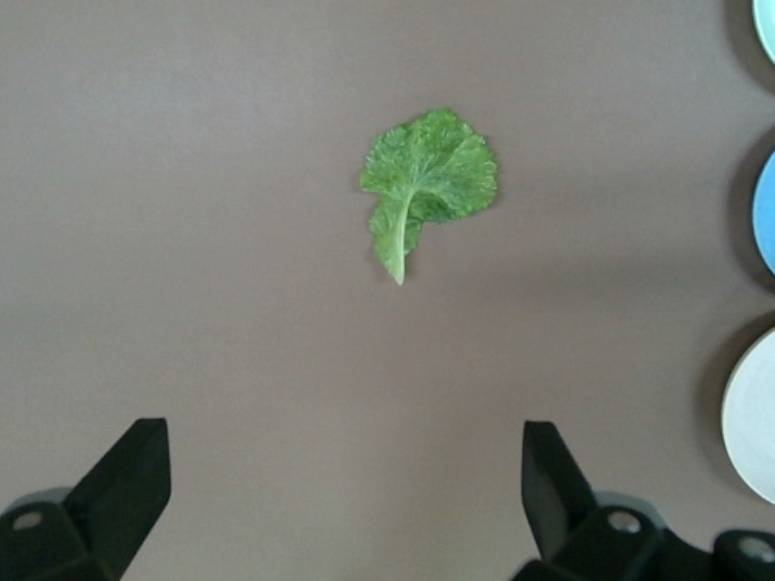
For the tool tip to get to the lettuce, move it 5.6 centimeters to the right, 8.0 centimeters up and 42.5 centimeters forward.
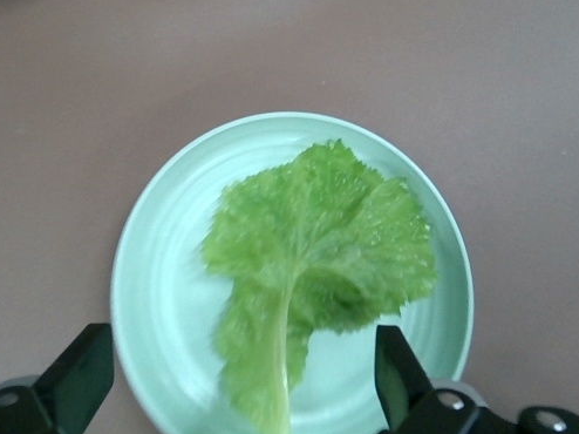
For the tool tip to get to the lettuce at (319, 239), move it 3.7 centimeters to the right, 2.0 centimeters up and 9.4 centimeters forward.
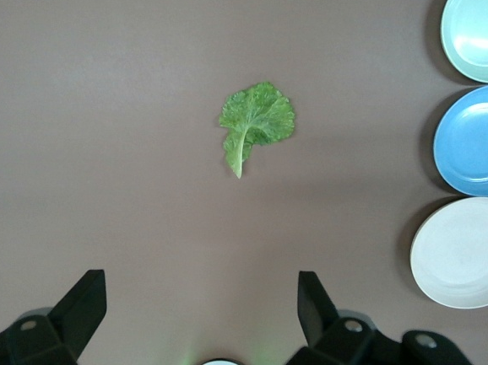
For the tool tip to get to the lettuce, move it 7.2 centimeters to the right, 11.4 centimeters up and 42.2 centimeters forward.
